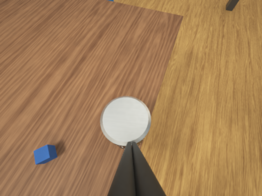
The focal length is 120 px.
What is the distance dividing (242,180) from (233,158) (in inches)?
5.37

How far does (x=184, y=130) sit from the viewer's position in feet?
3.23

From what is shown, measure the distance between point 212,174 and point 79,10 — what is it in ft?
4.02

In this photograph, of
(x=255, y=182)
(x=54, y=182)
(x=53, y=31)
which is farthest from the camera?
(x=255, y=182)

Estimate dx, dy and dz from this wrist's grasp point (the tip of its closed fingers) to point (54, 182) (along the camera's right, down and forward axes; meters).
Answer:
(-0.144, 0.105, 0.089)

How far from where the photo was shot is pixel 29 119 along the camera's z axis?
28.0 centimetres

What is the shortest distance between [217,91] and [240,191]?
754 mm

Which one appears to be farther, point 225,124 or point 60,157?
point 225,124

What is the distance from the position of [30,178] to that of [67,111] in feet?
0.46

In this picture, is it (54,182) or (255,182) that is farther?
(255,182)

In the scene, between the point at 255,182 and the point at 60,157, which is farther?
the point at 255,182

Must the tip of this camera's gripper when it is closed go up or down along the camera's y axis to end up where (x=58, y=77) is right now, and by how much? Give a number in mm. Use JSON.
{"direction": "up", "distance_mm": 110}

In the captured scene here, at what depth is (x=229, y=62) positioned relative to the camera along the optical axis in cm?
128.1

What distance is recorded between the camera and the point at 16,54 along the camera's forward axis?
36.9 centimetres

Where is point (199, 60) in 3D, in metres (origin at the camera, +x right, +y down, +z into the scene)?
(0.732, -0.406, 1.298)

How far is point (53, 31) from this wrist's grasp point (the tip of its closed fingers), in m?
0.47

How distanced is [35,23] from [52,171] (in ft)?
1.61

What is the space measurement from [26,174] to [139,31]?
0.47 meters

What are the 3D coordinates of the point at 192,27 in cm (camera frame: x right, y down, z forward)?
(78.4, -89.3, 152.9)

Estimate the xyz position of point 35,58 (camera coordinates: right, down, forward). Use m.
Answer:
(-0.283, -0.116, 0.359)

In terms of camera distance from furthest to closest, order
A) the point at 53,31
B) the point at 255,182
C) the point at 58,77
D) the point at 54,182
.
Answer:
the point at 255,182, the point at 53,31, the point at 58,77, the point at 54,182

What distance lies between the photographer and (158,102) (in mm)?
1090

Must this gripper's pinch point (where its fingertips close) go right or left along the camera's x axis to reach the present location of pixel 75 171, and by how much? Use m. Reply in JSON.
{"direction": "left", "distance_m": 0.107}

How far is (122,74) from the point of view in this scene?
33.1 cm

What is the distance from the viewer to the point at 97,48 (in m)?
0.38

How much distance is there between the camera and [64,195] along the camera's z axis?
0.714 feet

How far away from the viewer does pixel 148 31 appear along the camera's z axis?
40.7 centimetres
